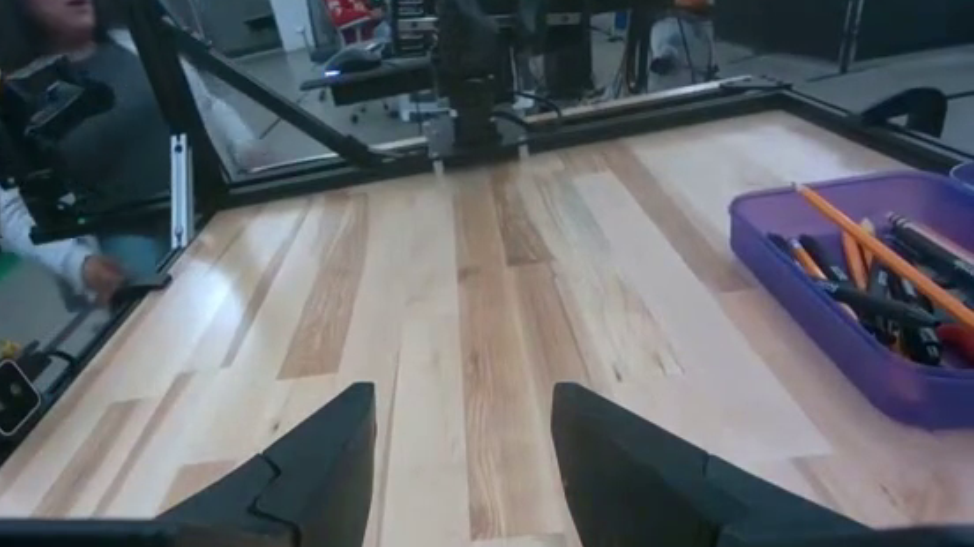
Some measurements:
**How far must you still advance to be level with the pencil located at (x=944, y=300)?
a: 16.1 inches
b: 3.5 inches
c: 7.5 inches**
c

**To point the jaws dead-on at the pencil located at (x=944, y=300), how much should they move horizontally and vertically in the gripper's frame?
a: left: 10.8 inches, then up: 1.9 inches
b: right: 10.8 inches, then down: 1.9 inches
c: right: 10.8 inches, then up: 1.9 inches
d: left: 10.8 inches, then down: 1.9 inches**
b

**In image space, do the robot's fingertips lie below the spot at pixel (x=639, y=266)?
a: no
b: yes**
b

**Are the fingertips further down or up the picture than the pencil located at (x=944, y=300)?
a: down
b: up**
a

